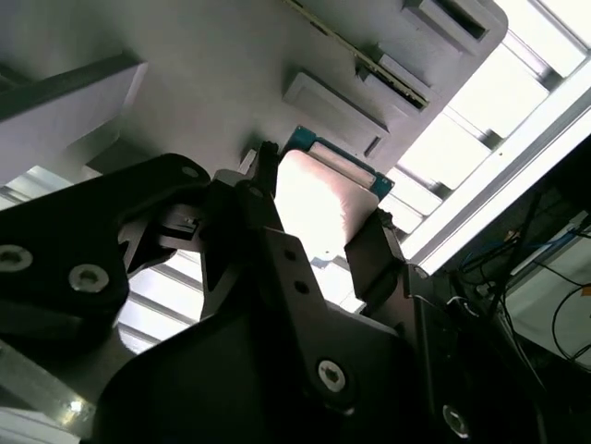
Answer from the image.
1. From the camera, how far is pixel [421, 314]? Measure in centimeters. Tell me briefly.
Estimated at 9.2 cm.
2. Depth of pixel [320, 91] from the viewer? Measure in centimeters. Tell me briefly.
About 18.0 cm.
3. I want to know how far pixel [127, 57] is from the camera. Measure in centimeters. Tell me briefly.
Approximately 18.4 cm.
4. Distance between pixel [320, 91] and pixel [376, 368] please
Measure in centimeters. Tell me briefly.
Estimated: 14.1 cm.
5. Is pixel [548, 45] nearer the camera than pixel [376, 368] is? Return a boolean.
False
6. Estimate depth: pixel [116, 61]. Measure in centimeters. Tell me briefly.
Around 17.6 cm.
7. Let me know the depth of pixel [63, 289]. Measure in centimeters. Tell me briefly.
6.1 cm from the camera.
